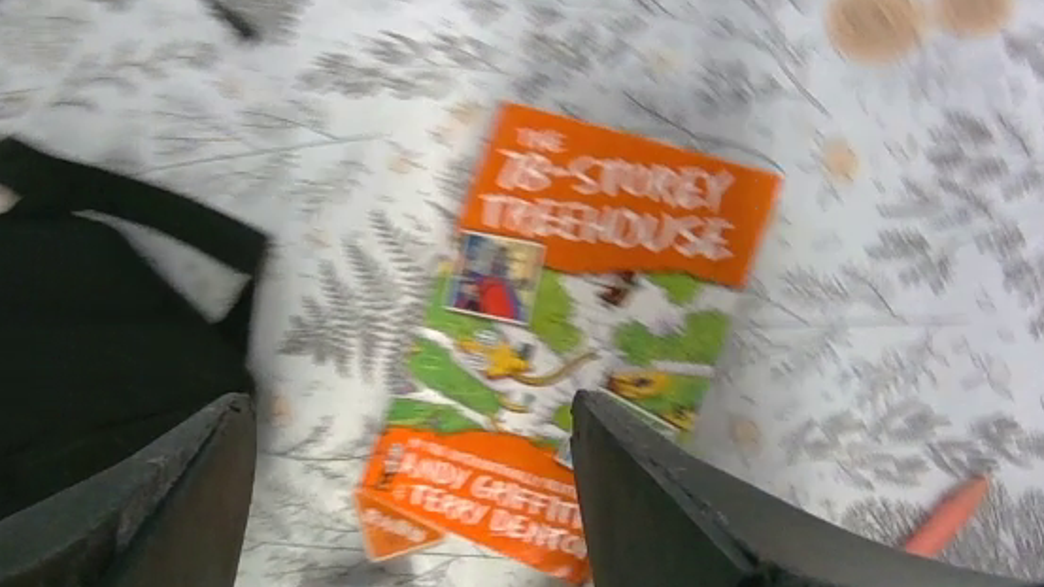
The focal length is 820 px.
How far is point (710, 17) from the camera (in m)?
0.390
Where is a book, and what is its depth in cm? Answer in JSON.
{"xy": [610, 225], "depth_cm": 36.6}
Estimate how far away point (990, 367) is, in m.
0.348
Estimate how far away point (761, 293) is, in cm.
37.3
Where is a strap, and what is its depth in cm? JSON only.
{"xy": [59, 187], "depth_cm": 45.6}
